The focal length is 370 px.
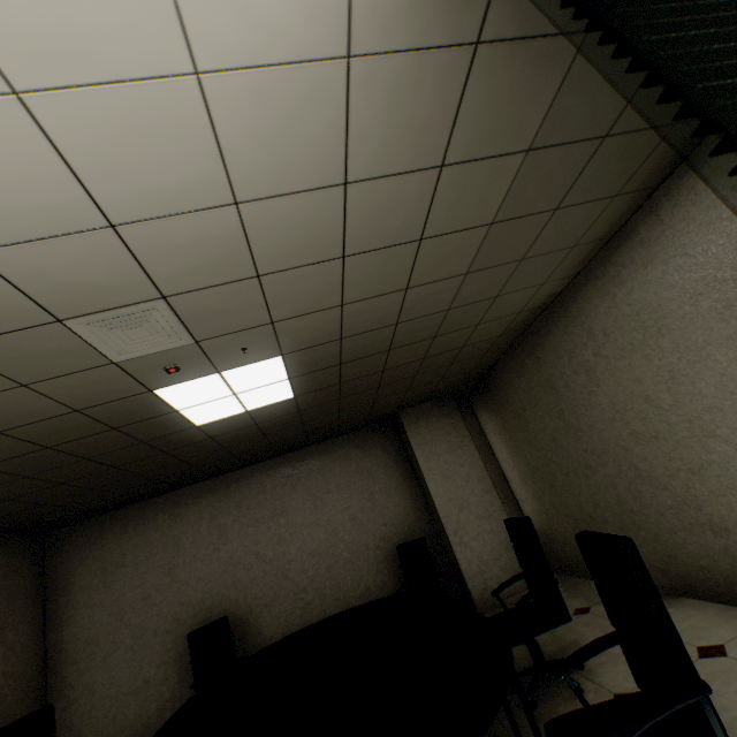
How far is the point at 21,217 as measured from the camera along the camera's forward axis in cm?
136

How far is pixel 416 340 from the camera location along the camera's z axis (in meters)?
3.65

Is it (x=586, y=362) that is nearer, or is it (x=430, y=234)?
(x=430, y=234)

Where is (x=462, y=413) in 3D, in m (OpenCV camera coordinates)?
(1.66, 0.80, 6.51)

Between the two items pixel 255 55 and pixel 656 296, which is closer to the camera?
pixel 255 55

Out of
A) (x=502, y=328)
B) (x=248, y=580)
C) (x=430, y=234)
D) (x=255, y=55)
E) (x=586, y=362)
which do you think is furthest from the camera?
(x=248, y=580)

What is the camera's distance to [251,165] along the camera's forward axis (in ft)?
4.86

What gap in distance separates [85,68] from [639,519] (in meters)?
5.01

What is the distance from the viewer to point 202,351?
2.54 metres

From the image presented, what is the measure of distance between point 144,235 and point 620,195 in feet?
9.79

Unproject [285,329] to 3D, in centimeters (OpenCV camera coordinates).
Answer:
(-60, -28, 266)

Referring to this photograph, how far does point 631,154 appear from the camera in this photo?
224 cm

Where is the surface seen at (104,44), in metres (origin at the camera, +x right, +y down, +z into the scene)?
(-0.74, -0.90, 1.03)

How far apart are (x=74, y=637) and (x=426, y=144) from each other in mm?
6883

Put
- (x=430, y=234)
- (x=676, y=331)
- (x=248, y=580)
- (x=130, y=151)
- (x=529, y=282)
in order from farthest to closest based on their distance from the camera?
(x=248, y=580) → (x=529, y=282) → (x=676, y=331) → (x=430, y=234) → (x=130, y=151)

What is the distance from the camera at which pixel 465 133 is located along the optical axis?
1693mm

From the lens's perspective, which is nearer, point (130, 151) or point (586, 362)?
point (130, 151)

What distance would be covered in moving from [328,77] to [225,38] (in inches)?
13.7

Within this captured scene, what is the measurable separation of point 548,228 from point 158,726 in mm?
6921

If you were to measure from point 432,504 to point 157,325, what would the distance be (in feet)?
15.5

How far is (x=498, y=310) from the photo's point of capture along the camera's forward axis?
3.69 meters

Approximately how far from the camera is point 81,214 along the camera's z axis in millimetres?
1424

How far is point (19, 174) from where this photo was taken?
1233 millimetres
